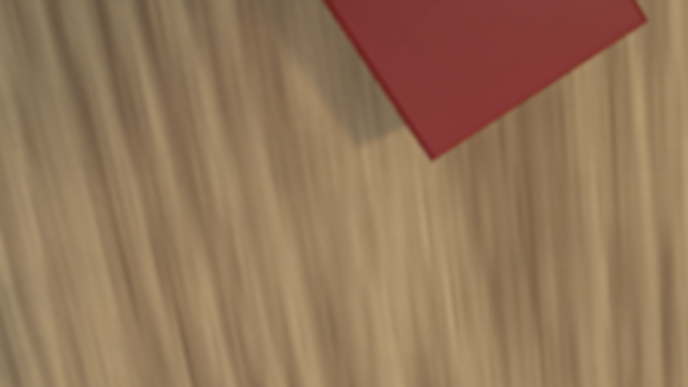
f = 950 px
How far does the surface at (562, 168) lie from the point of view of this shot? Reply in plain English. The depth is 23.2 centimeters.
Camera-to-surface at (89, 194) range? Reply in plain English. About 21.9 centimeters from the camera.
i need the depth for the surface at (68, 82)
Reply in plain English. The surface at (68, 82) sits about 21.0 centimeters away.
How distant is the surface at (89, 194) from the surface at (285, 302)? Reply in plain English. I'd say 5.5 centimeters.
depth from camera for the surface at (295, 113)
Reply in plain English. Roughly 21.9 centimeters from the viewpoint.
